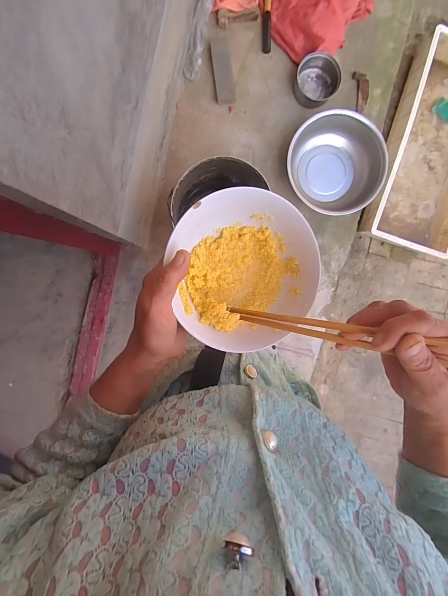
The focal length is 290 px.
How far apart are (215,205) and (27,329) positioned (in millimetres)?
1126

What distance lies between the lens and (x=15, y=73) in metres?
0.33

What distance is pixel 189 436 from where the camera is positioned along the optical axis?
209mm

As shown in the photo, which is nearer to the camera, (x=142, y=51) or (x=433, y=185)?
(x=142, y=51)

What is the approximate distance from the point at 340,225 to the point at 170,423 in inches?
45.90

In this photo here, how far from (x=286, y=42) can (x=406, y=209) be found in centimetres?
82.3

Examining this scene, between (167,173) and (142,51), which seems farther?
(167,173)

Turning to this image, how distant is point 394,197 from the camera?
122.0 cm

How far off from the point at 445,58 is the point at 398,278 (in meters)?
0.90

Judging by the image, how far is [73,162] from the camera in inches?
18.95

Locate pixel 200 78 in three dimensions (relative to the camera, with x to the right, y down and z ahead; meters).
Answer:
(-0.086, -0.809, 1.052)

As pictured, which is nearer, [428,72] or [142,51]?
[142,51]

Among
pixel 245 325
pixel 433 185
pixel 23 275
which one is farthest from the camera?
pixel 433 185

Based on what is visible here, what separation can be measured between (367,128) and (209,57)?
2.068 feet

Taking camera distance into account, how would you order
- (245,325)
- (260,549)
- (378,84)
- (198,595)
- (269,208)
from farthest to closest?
(378,84), (245,325), (269,208), (260,549), (198,595)

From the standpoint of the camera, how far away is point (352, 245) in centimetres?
125.4

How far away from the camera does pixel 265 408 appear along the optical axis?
0.25 metres

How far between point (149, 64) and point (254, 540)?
3.029 ft

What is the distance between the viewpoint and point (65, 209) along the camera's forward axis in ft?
1.59

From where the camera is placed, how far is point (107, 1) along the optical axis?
0.47 metres

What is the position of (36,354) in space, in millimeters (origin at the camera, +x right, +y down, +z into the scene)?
(-686, 205, 1046)

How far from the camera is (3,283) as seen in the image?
100.1cm

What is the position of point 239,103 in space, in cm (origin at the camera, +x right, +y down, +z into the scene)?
(5.8, -73.6, 107.9)
